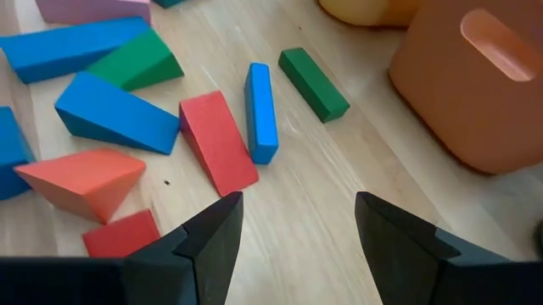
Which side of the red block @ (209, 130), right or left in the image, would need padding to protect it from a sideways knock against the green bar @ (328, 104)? Right.
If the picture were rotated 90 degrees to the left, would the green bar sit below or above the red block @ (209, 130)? Above.
